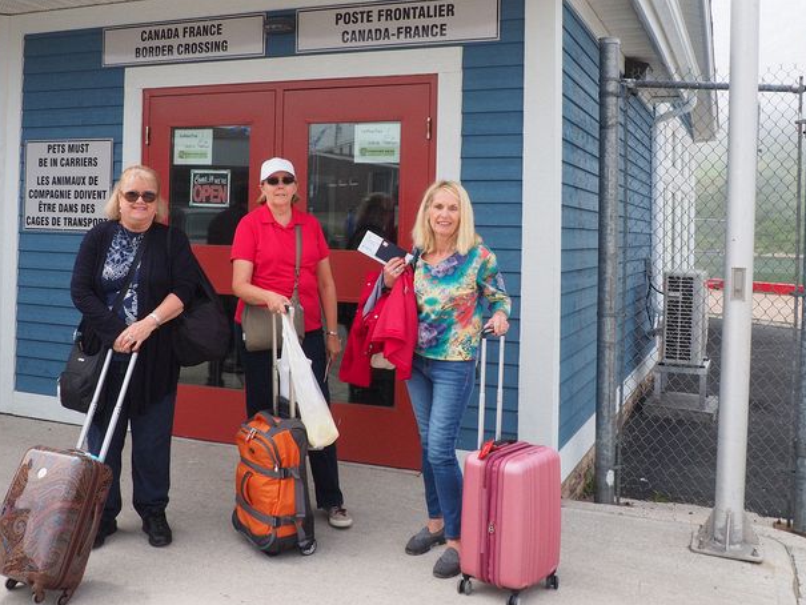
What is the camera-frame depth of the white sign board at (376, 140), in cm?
525.0
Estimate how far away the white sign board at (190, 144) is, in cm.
580.5
